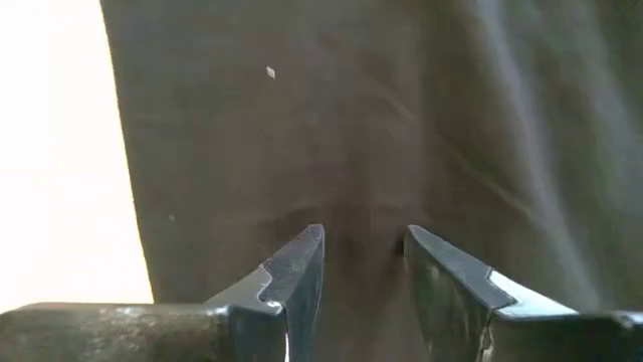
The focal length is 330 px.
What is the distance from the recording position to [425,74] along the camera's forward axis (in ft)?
0.386

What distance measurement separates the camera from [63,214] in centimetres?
12.6

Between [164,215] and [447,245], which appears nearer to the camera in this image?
[447,245]

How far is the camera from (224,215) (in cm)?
11.9

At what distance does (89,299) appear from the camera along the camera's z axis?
0.414 feet

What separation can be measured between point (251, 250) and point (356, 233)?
39 millimetres

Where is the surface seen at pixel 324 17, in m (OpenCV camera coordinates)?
(0.000, -0.059, 0.115)

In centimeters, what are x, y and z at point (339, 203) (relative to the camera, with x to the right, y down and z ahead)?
(0.5, 0.7, 11.7)

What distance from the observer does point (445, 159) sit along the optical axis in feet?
0.388

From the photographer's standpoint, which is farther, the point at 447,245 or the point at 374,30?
the point at 374,30

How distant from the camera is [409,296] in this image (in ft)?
0.386

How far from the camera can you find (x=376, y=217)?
11.6 centimetres

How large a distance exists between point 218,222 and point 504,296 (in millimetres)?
94

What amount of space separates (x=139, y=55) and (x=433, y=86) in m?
0.108

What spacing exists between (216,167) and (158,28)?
5.5 cm

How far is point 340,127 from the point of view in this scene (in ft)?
0.380

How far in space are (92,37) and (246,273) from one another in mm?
104

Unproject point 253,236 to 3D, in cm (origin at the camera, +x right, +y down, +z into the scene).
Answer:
(-2.6, 1.9, 12.0)

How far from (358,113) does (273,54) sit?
37 mm

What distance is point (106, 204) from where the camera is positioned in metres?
0.124

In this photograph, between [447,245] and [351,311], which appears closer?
[447,245]
